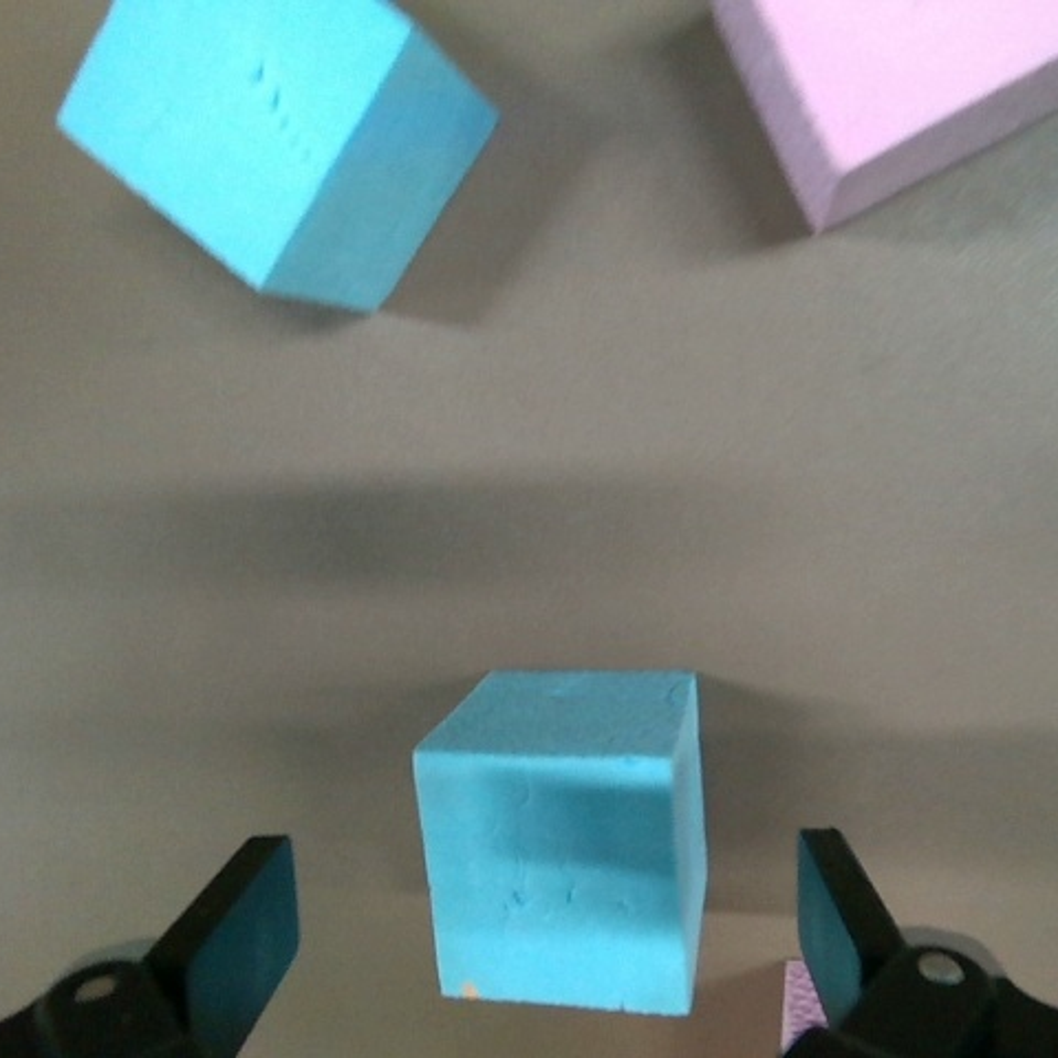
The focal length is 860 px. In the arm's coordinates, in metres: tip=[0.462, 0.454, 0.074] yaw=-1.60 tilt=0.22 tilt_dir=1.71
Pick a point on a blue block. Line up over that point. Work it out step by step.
Blue block: at (558, 781)
Spot straight below the gripper: (573, 795)
Offset right in the image ≈ -0.003 m
Offset up in the image ≈ 0.003 m
Image right, in the arm's axes = (cos(yaw), sin(yaw)) = (cos(-1.60), sin(-1.60)) = (-0.029, -1.000)
Image up, in the arm's axes = (-sin(yaw), cos(yaw)) = (1.000, -0.029)
Move = offset right × image right + offset up × image up = -0.003 × (-0.029, -1.000) + 0.003 × (1.000, -0.029) = (0.003, 0.003) m
Target = tip + move = (0.462, 0.454) + (0.003, 0.003) = (0.465, 0.457) m
Length of the move = √(0.003² + 0.003²) = 0.004 m
Already lined up (within 0.02 m)? 0.004 < 0.02, so yes
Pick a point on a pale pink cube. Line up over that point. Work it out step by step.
Pale pink cube: at (876, 93)
Spot straight below the gripper: (573, 795)
Offset right in the image ≈ 0.057 m
Offset up in the image ≈ 0.138 m
Image right, in the arm's axes = (cos(yaw), sin(yaw)) = (cos(-1.60), sin(-1.60)) = (-0.029, -1.000)
Image up, in the arm's axes = (-sin(yaw), cos(yaw)) = (1.000, -0.029)
Move = offset right × image right + offset up × image up = 0.057 × (-0.029, -1.000) + 0.138 × (1.000, -0.029) = (0.136, -0.061) m
Target = tip + move = (0.462, 0.454) + (0.136, -0.061) = (0.598, 0.393) m
Length of the move = √(0.136² + (-0.061)²) = 0.149 m
Already lined up (within 0.02 m)? 0.149 ≥ 0.02, so no
